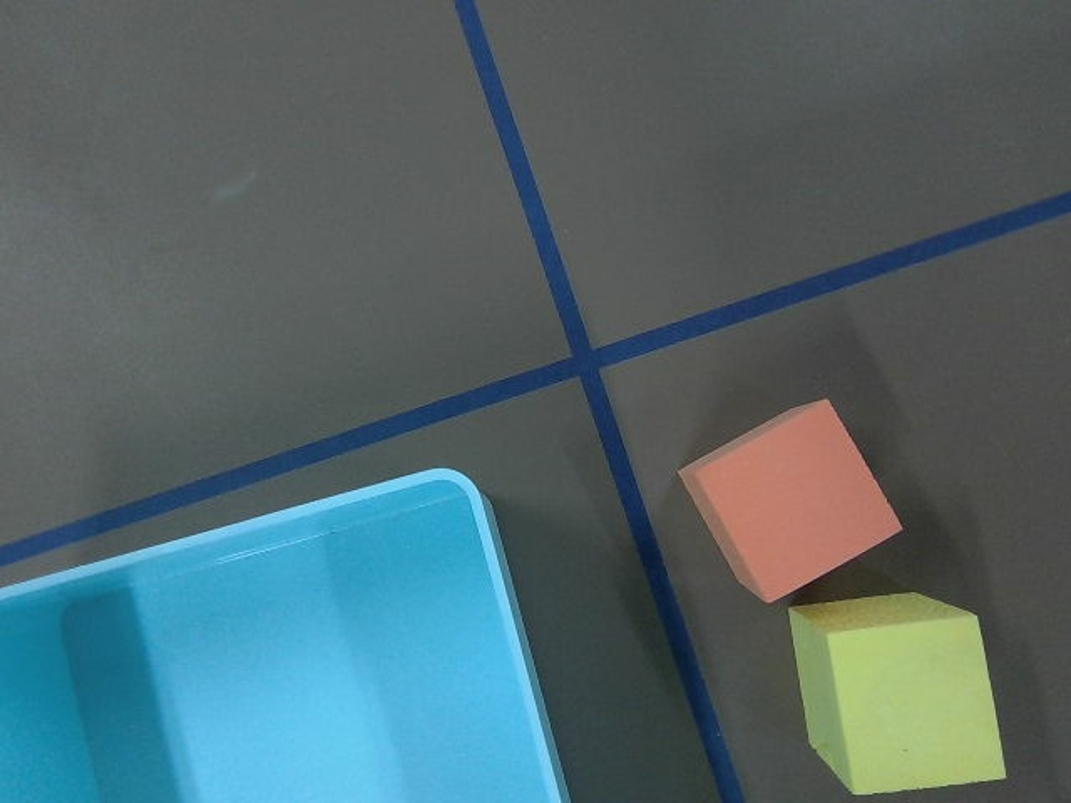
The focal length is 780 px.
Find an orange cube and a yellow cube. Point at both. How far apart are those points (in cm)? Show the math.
Orange cube: at (790, 501), depth ≈ 31.8 cm
Yellow cube: at (894, 673), depth ≈ 31.2 cm
Offset in the image plane ≈ 8.0 cm
Depth offset = 31.8 - 31.2 = 0.6 cm
Straight-line distance = √(offset in the image plane² + depth offset²) = √(8.0² + 0.6²) = 8.0 cm
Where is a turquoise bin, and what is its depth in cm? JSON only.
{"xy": [325, 651], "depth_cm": 37.9}
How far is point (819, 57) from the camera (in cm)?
38.9
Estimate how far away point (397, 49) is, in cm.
40.0
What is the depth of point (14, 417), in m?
0.40
